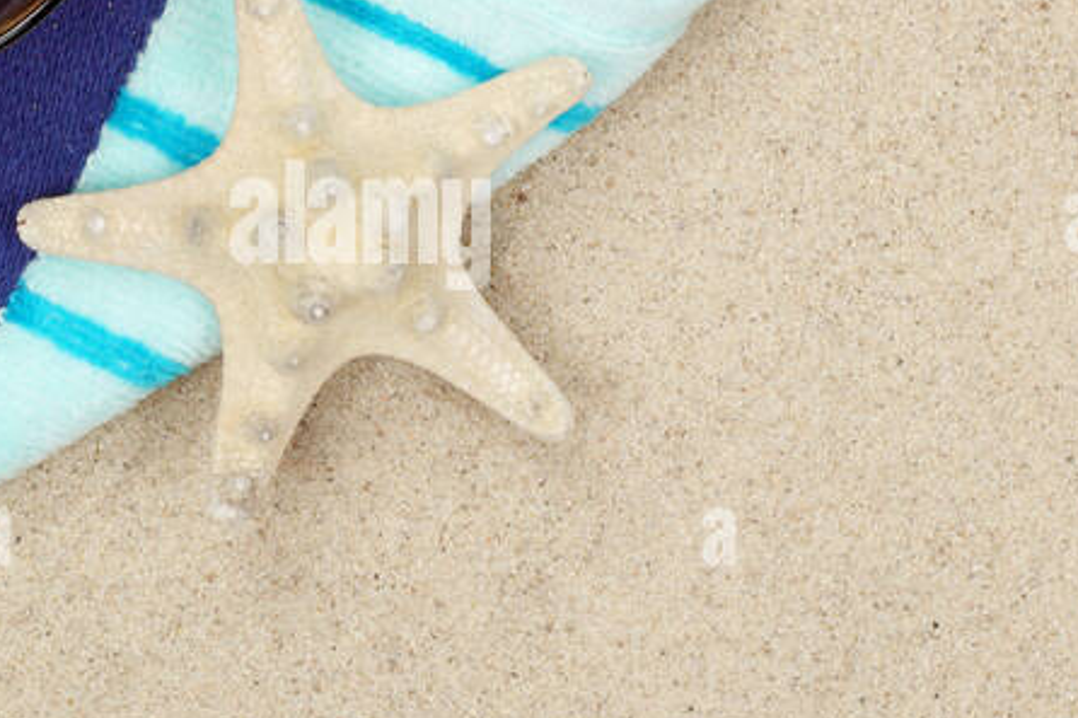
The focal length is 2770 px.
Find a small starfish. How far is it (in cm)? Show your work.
Position in the image: (329, 230)
Edge pixels: (22, 238), (588, 93)
Apparent size = sqrt((588 - 22)^2 + (238 - 93)^2) = 584 px
Physical size: about 7.1 cm
Depth = focal length * physical size / apparent size = 2770 * 7.1 / 584 = 33.7 cm
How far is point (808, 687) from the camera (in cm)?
36.2
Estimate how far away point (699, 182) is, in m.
0.360
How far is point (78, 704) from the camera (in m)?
0.360
